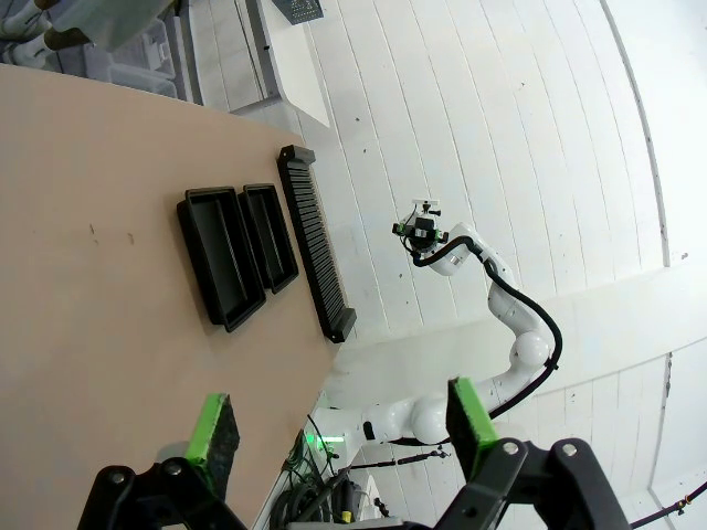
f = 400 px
1. Check whether the distance from the camera to the point at x=444, y=296 is below 4m. (yes/no)
yes
2. Check whether the distance from the camera to the point at x=423, y=102 is below 4m. (yes/no)
yes
3. Check whether the distance from the camera to the point at x=127, y=410 is below 0.21m. (yes/no)
no
4. Check whether the distance from the camera to the point at x=503, y=207 is below 1.2m. (yes/no)
no
5. Check whether the distance from the camera to the point at x=539, y=474 is below 0.2m. (yes/no)
yes
6. Check whether the distance from the camera to the point at x=441, y=512 is below 1m. (yes/no)
no
